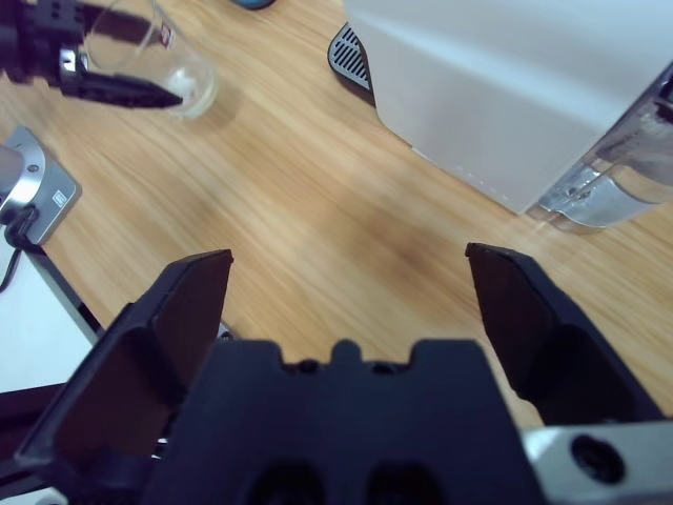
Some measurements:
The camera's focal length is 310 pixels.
more remote of point (353, 147) and point (591, 255):
Point (353, 147).
measured depth of point (251, 153):
0.37 meters.
camera-to-point (655, 385) distance:
0.25 meters.
which nearer point (22, 424) or point (264, 68):
Point (22, 424).
range point (655, 385) to point (591, 255):
0.12 meters.
point (142, 146) depth estimate:
0.40 meters.
